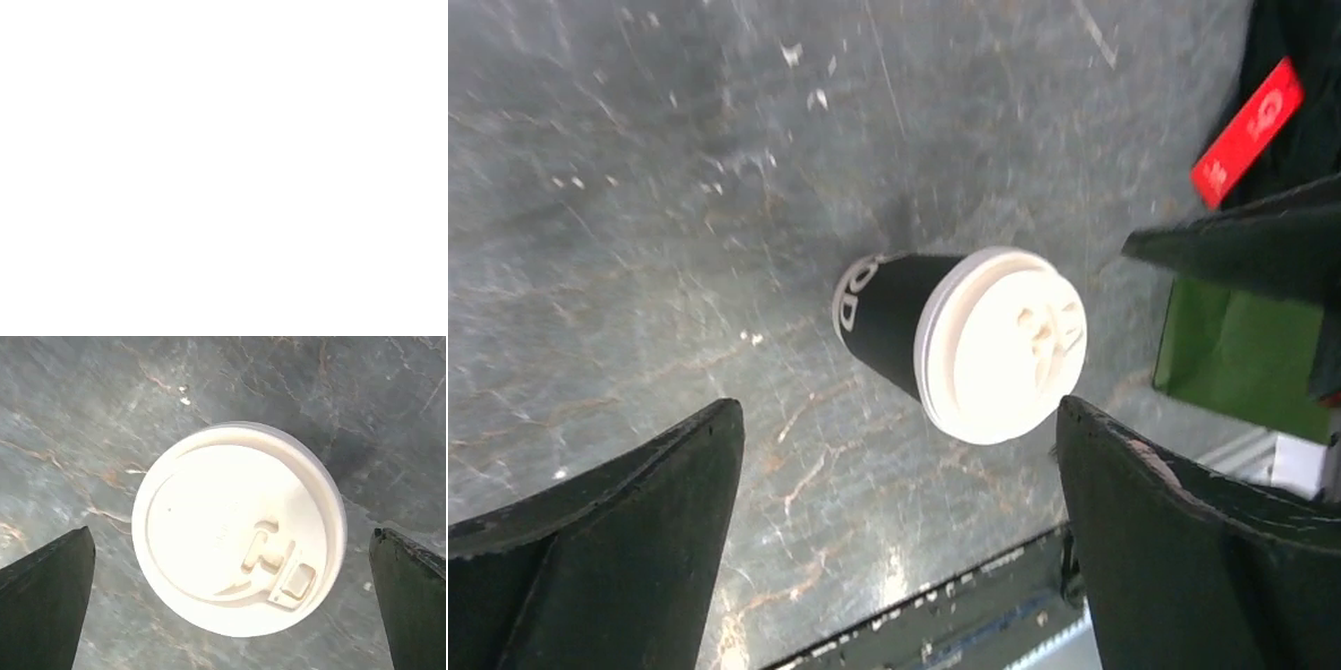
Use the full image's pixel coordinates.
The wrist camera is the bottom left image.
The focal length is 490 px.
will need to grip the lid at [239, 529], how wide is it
around 9.0 centimetres
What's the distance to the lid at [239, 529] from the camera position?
around 19.5 centimetres
